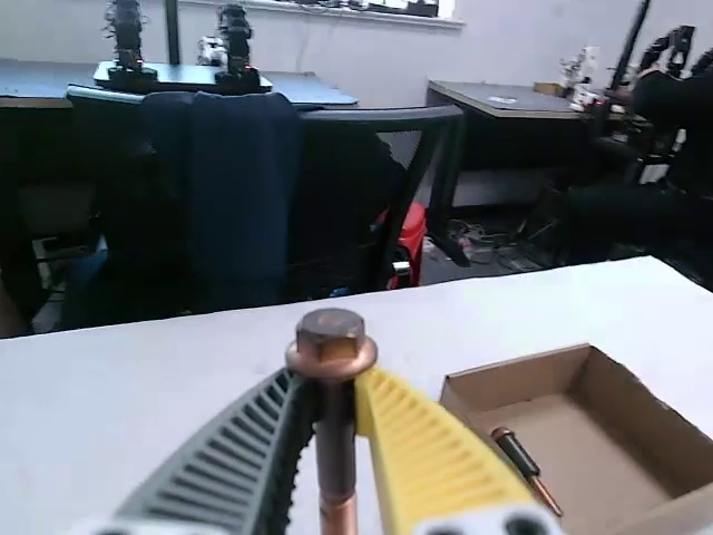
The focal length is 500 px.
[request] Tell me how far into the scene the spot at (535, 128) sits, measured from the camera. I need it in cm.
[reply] 213.7
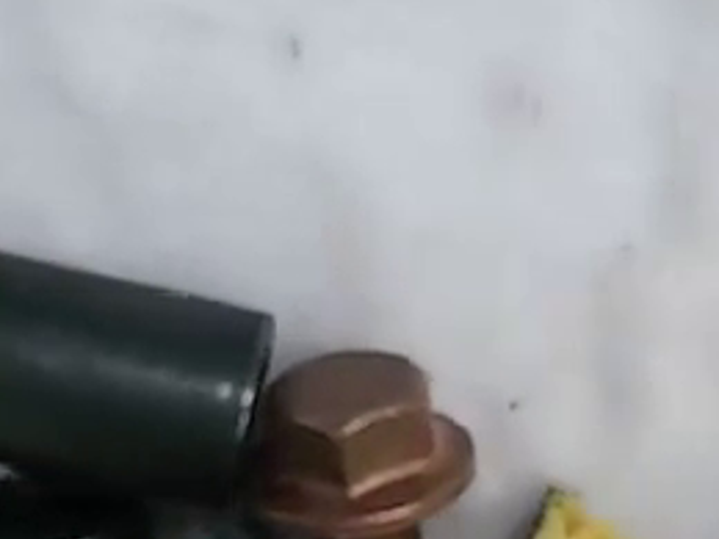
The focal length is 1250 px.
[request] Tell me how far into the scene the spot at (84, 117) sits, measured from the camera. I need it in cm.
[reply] 10.6
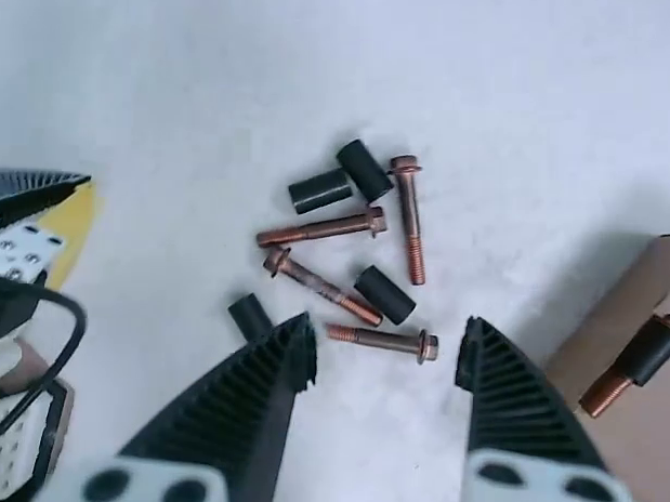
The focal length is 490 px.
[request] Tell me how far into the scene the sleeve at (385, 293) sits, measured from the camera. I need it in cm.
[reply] 26.1
